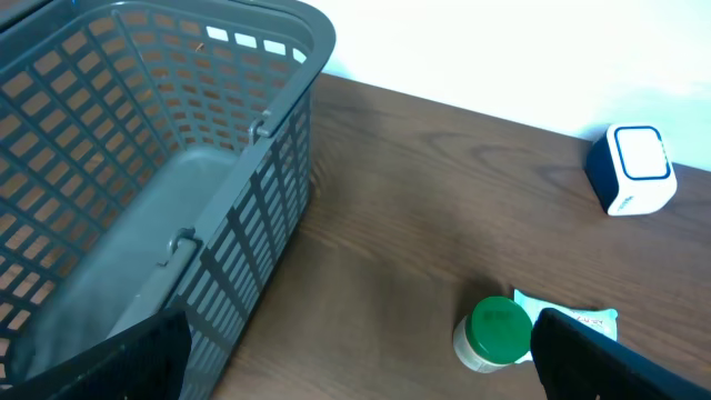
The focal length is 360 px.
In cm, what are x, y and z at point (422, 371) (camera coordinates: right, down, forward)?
(7.6, 20.5, 42.9)

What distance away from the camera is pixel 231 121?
494 mm

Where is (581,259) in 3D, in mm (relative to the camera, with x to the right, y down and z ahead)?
(318, 85, 511)

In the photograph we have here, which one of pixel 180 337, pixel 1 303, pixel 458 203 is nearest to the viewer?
pixel 180 337

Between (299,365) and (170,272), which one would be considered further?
(299,365)

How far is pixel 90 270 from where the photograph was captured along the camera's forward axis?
18.07 inches

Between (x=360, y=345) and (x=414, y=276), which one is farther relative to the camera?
(x=414, y=276)

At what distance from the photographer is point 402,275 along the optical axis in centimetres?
49.3

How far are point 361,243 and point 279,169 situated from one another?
21.8 cm

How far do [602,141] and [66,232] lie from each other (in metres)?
0.737

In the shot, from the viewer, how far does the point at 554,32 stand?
0.519 m

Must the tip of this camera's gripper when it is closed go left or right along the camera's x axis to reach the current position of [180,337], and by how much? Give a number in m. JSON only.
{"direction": "left", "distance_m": 0.047}

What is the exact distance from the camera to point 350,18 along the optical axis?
2.026 ft

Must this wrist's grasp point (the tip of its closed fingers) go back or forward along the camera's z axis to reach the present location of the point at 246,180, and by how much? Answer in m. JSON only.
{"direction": "forward", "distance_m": 0.149}

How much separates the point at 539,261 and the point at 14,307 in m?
0.645

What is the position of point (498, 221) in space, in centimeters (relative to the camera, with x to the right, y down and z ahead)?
(21.0, 3.2, 54.3)

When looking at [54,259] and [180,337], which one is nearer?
[180,337]

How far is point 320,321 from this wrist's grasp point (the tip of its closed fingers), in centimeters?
38.4

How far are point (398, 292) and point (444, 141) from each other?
11.29 inches

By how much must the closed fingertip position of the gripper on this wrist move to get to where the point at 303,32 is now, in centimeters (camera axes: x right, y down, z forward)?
(-5.1, -19.1, 24.3)

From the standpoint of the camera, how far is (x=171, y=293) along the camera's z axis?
193mm

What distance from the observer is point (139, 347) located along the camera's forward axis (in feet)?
0.256

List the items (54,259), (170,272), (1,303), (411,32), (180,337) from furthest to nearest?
(411,32) > (54,259) > (1,303) > (170,272) > (180,337)

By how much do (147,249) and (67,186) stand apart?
122mm

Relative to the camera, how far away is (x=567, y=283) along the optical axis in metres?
0.491

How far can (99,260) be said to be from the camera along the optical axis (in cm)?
46.7

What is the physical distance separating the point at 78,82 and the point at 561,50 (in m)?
0.631
